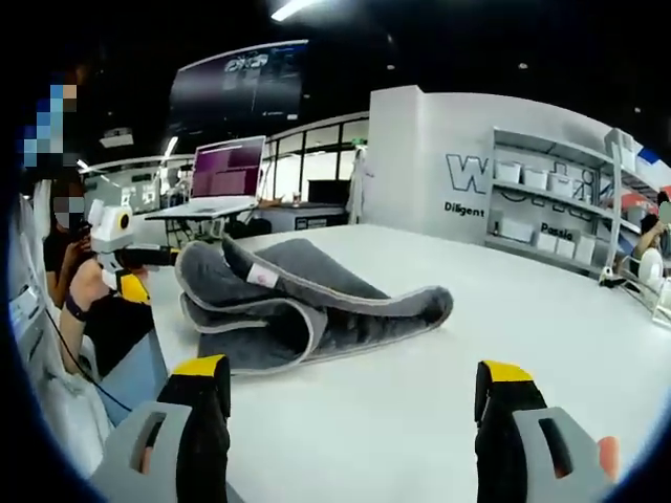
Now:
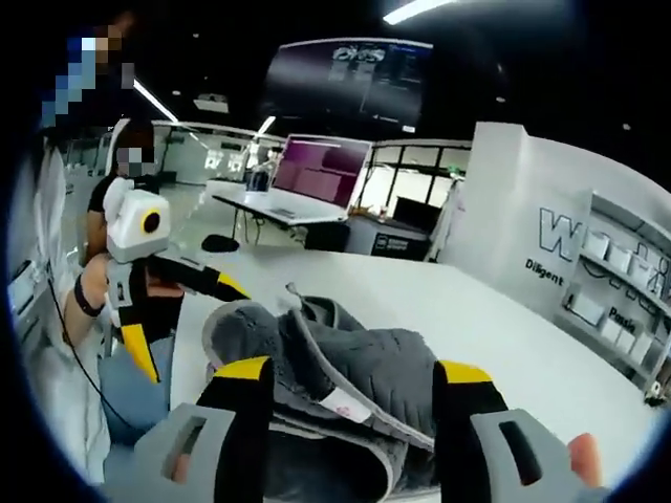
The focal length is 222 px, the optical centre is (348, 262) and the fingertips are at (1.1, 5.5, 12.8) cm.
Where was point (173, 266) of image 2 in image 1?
[138, 253]
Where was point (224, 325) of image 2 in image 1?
[187, 256]
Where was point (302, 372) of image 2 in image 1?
[235, 267]
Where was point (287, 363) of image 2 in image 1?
[226, 266]
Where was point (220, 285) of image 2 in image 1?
[173, 254]
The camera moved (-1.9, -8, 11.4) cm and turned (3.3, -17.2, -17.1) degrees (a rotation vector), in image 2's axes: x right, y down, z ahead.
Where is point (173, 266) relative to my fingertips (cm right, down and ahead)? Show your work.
Match in image 1: (138, 253)
Lens distortion: too large to triangulate
Depth ≈ 20.1 cm
Right of the camera ≈ -20.5 cm
Down from the camera ≈ 0.5 cm
From the fingertips = (right, down, depth) - fingertips = (-20.5, 0.5, 20.1) - (1.1, 5.5, 12.8) = (-21.6, -5.0, 7.3) cm
Between the fingers? no
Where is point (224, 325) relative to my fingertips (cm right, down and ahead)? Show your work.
Match in image 1: (187, 256)
Lens distortion: too large to triangulate
Depth ≈ 13.5 cm
Right of the camera ≈ -8.7 cm
Down from the camera ≈ 4.5 cm
From the fingertips = (right, down, depth) - fingertips = (-8.7, 4.5, 13.5) - (1.1, 5.5, 12.8) = (-9.8, -1.0, 0.7) cm
Between the fingers? no
